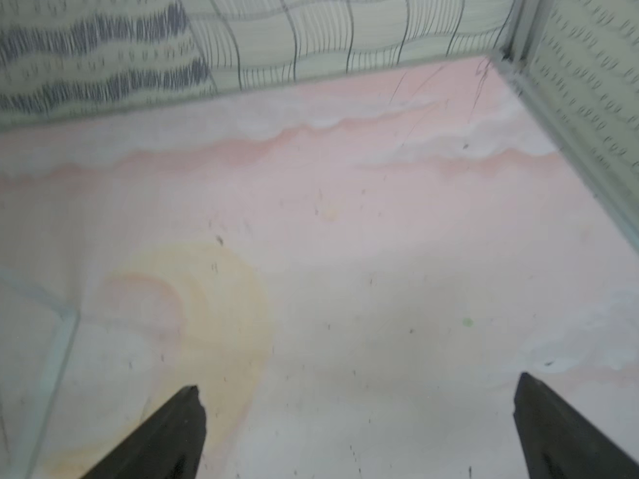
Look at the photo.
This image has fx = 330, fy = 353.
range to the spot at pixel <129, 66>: 0.389 m
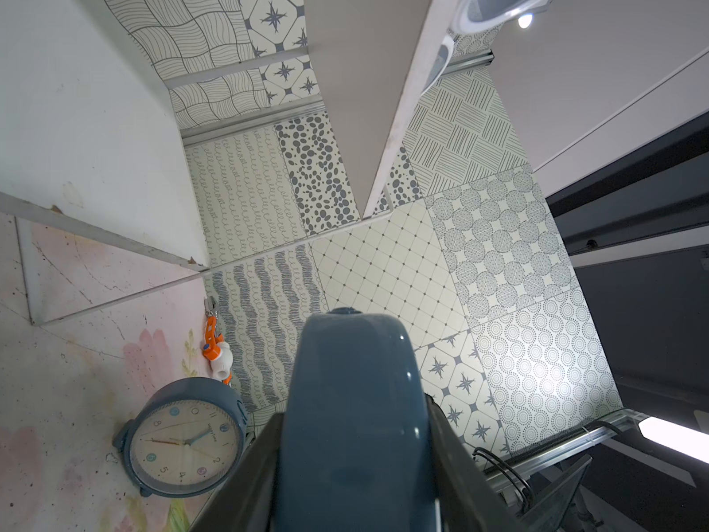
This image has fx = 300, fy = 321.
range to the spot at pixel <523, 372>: 0.799 m
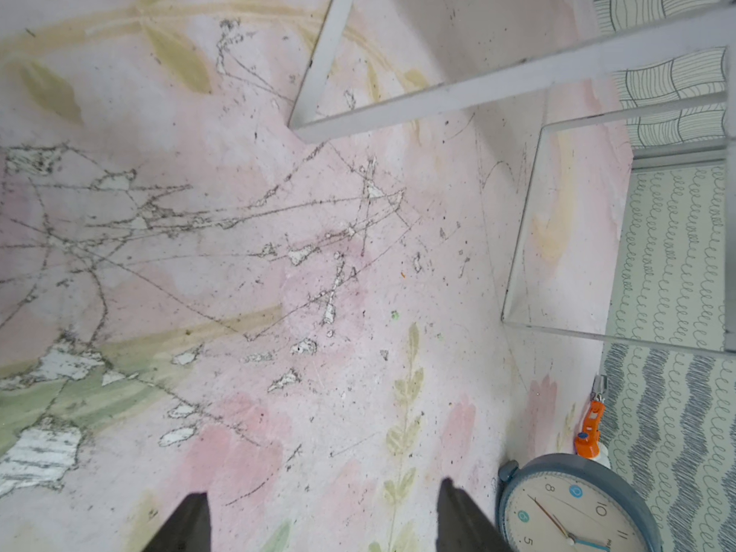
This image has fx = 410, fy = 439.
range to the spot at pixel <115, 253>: 0.137 m
